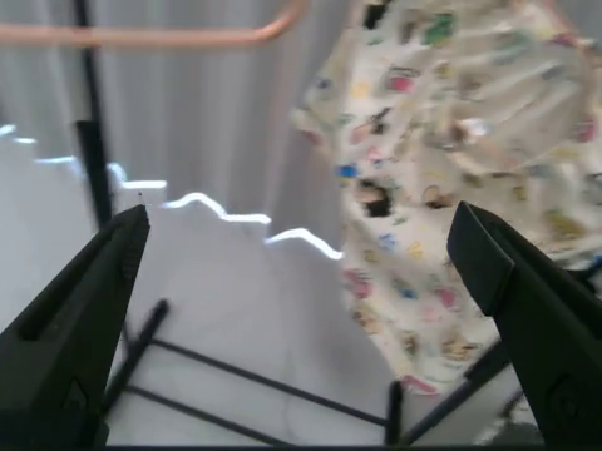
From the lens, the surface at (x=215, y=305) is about 4.0 feet away.
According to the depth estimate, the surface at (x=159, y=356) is 3.6 feet from the camera.
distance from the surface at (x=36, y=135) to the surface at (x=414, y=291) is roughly 4.9 feet
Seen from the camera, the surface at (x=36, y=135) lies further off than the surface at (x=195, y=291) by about 0.6 feet.
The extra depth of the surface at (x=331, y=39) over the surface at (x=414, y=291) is 1.5 feet.
